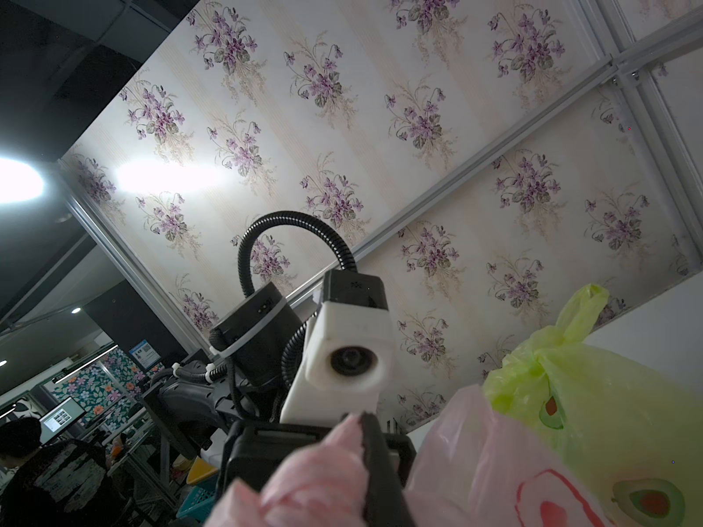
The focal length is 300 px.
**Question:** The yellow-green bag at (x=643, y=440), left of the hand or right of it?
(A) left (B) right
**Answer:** B

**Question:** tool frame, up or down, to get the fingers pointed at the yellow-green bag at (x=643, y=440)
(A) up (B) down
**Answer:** B

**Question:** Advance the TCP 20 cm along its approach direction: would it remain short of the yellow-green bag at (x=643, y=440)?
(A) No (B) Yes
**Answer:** A

